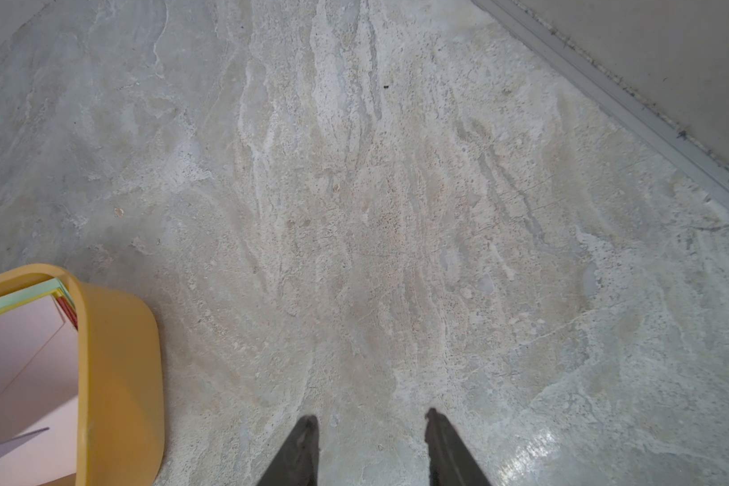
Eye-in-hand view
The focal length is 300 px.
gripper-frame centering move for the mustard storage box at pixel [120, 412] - left 15.2 centimetres; down 7.0 centimetres
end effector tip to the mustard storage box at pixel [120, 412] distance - 17.7 centimetres
